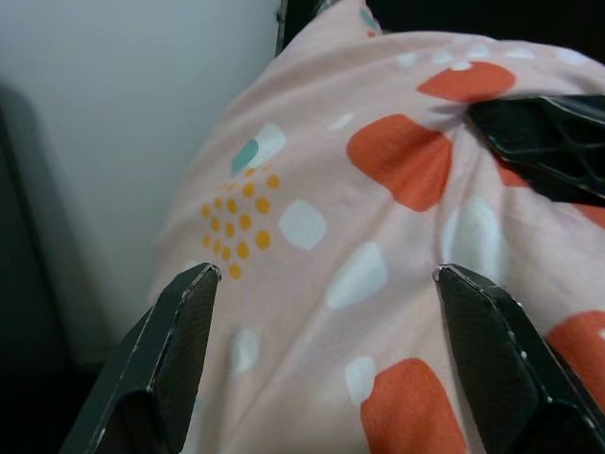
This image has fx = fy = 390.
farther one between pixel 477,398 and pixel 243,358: pixel 243,358
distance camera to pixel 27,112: 56 centimetres
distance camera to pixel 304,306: 13 centimetres
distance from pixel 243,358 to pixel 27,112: 60 centimetres
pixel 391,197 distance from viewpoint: 13 centimetres
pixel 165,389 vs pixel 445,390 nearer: pixel 165,389
